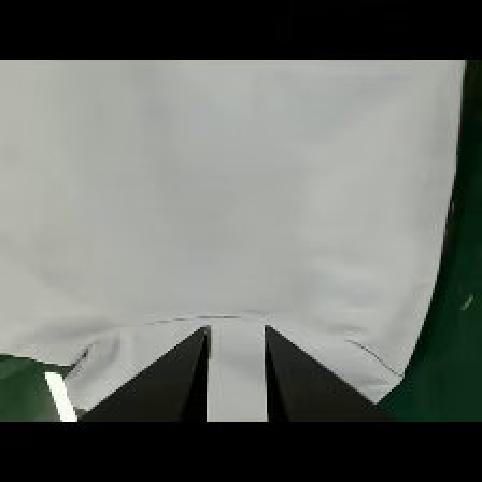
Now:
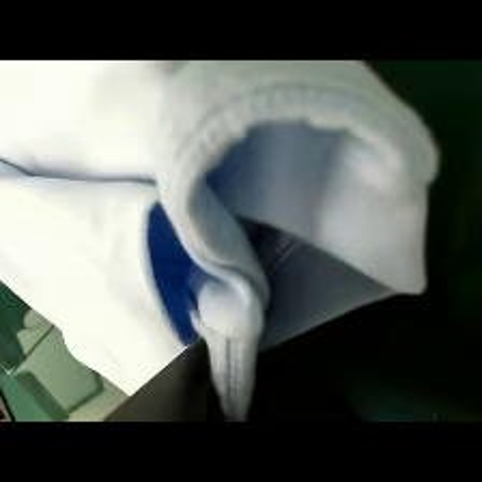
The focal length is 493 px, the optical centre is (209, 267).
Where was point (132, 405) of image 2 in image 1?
on the gripper
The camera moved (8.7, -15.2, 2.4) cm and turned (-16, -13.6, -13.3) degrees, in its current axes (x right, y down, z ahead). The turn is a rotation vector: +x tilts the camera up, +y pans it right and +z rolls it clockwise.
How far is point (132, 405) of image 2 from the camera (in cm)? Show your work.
Same point in image 1: it moves with the camera, so can't triangulate
Depth ≈ 11.1 cm
